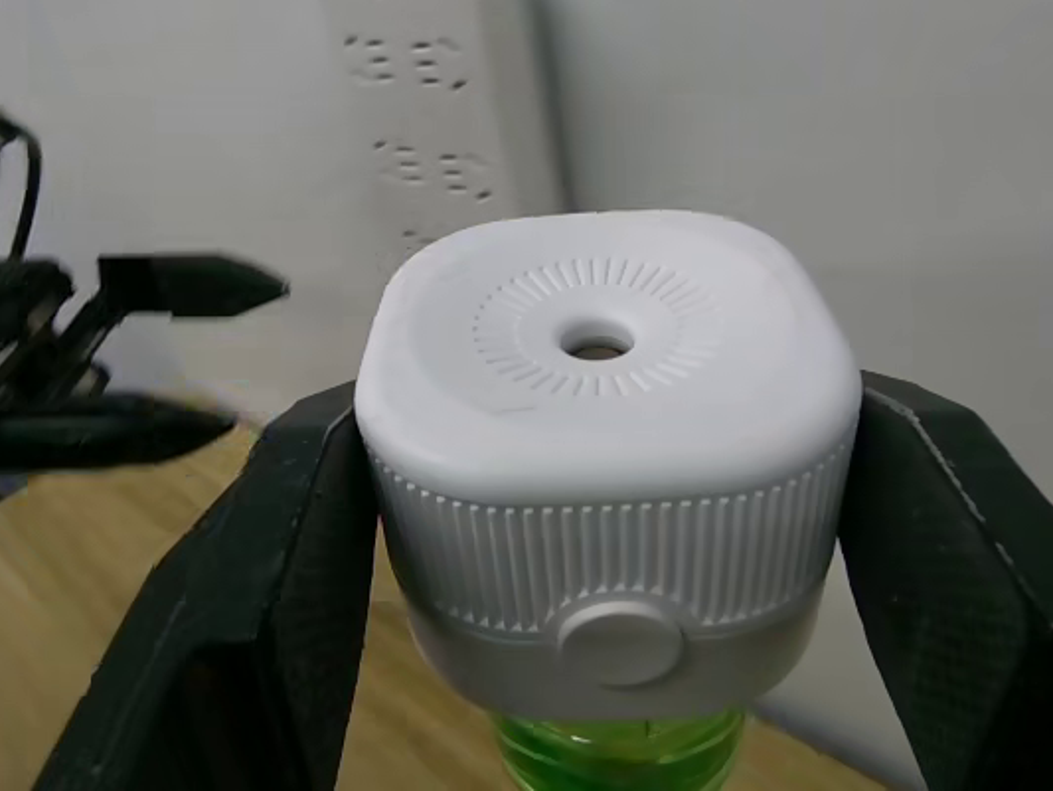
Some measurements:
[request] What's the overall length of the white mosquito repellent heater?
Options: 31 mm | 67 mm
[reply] 67 mm
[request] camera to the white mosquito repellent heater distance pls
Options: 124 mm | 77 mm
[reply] 77 mm
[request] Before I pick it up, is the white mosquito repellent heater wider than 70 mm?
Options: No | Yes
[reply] No
